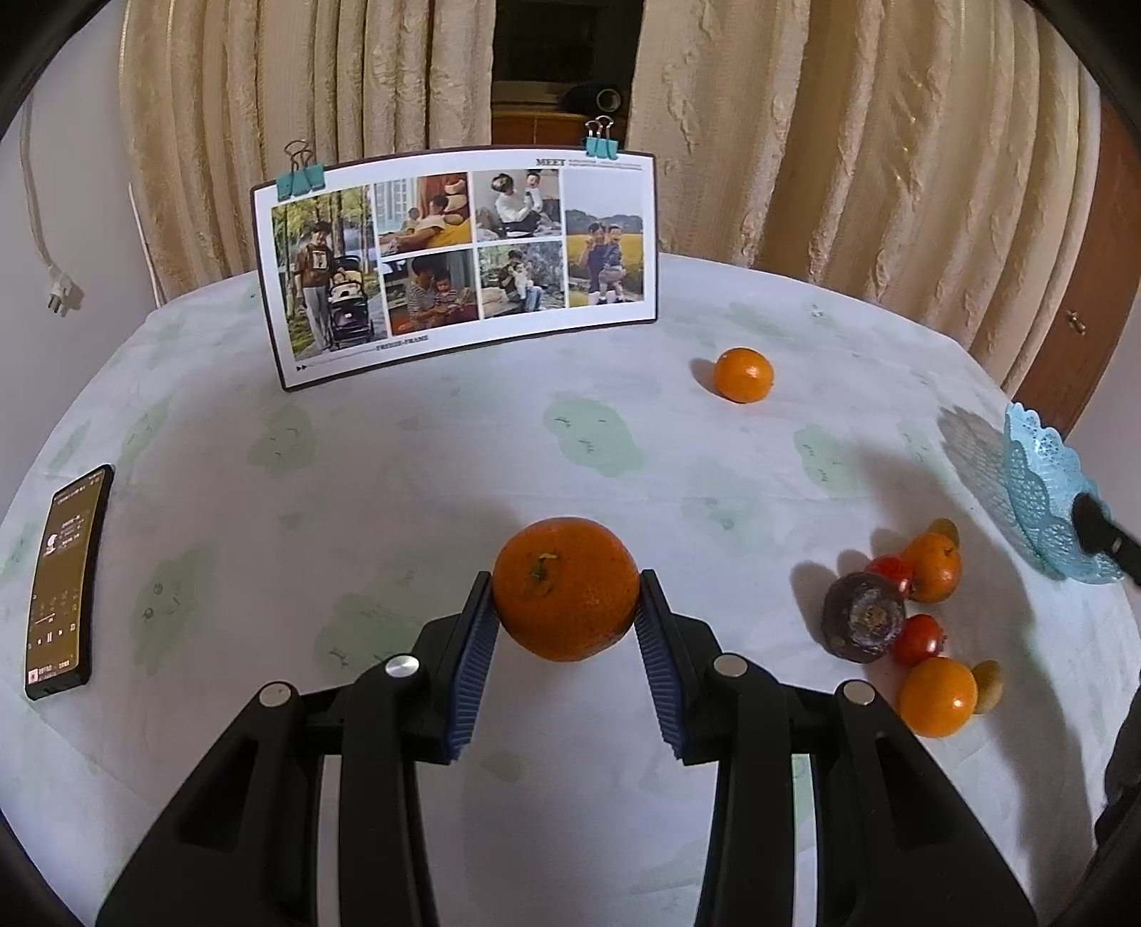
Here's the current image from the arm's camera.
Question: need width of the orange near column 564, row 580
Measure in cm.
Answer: roughly 3.6 cm

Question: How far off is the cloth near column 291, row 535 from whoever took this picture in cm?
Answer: roughly 17.7 cm

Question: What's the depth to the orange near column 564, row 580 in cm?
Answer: roughly 10.0 cm

